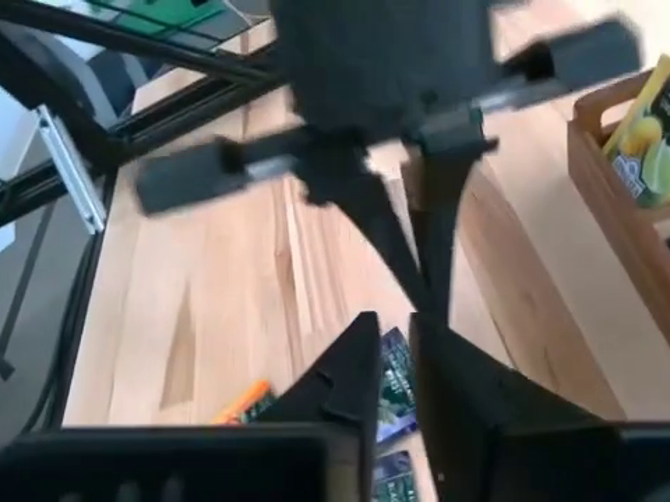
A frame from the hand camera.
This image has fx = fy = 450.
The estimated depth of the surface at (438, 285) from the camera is 18.3 cm.
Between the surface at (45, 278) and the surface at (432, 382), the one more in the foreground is the surface at (432, 382).
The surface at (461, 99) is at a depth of 14.3 cm.
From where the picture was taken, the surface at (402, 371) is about 28.3 cm away.
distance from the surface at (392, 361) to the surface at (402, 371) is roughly 1.0 cm
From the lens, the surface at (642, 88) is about 25.2 cm away.
